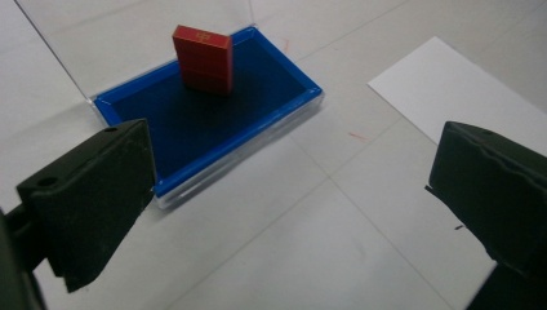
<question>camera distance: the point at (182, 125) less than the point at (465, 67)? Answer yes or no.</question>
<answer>yes</answer>
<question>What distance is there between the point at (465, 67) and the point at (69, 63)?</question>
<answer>33.5 cm</answer>
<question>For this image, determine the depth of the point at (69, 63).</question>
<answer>20.9 cm</answer>
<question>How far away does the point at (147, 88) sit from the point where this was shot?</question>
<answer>19.0 cm</answer>
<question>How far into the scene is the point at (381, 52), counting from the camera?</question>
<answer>25.5 cm</answer>
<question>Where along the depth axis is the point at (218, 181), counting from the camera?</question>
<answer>17.9 cm</answer>
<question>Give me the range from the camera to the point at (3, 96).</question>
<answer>19.0 cm</answer>
